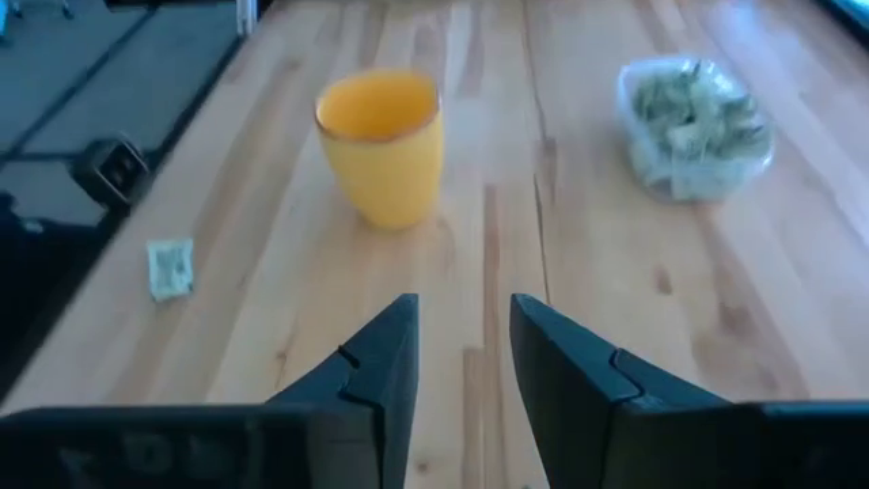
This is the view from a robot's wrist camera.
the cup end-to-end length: 4.7 inches
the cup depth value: 11.1 inches
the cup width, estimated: 3.2 inches
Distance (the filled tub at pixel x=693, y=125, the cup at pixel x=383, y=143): 9.4 inches
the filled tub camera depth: 13.2 inches
